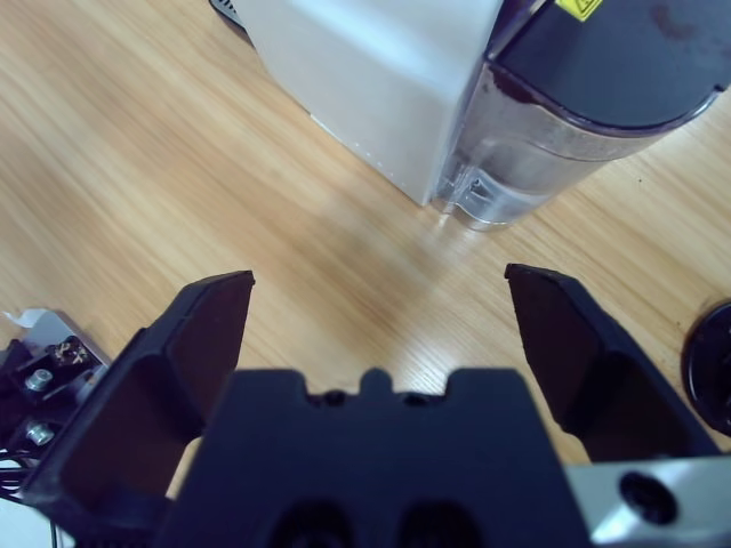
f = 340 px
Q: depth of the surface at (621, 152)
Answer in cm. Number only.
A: 12.5
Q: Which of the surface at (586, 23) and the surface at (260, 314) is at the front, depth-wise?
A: surface at (586, 23)
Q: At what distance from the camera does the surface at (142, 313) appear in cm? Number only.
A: 28.9
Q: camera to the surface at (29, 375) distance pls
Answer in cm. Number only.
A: 25.4
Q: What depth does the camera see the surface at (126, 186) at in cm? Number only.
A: 29.6
